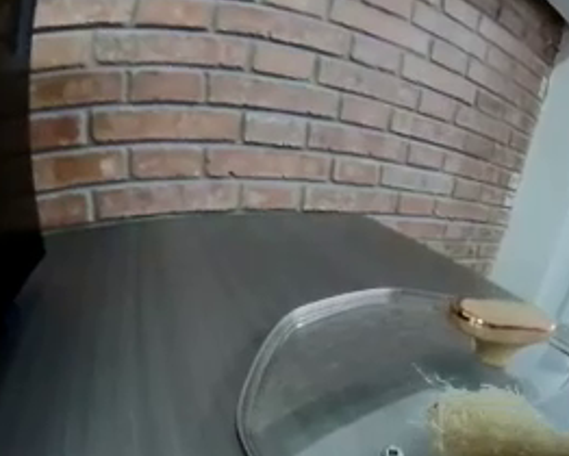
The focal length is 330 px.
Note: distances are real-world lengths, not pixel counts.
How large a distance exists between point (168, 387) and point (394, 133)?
2.236 feet

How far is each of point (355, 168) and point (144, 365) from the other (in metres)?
0.593

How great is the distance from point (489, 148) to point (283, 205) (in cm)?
59.9

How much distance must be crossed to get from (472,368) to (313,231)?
1.242ft

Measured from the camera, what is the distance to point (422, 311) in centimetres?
30.5

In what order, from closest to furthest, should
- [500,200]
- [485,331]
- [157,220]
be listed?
[485,331] → [157,220] → [500,200]

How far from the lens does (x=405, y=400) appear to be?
18.0 cm

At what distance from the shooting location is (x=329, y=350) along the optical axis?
23.8cm

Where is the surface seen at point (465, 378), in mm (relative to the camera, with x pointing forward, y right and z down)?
(198, 131, 108)

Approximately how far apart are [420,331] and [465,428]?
20.8 cm

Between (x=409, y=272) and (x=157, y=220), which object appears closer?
(x=409, y=272)

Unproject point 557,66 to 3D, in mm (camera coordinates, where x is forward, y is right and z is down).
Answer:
(810, 752, -581)

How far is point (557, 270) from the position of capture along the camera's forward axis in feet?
2.647

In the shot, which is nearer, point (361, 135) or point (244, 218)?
point (244, 218)

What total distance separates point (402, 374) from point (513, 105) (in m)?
0.943

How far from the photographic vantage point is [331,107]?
2.187ft

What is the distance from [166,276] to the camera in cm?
37.2

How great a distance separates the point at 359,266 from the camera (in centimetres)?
42.1

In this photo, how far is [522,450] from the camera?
0.060 m

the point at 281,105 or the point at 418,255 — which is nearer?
the point at 418,255

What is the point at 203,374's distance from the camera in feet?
0.703

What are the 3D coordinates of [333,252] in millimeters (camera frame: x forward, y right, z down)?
(462, 66, 33)

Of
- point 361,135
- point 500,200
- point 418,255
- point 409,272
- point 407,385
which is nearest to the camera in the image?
point 407,385
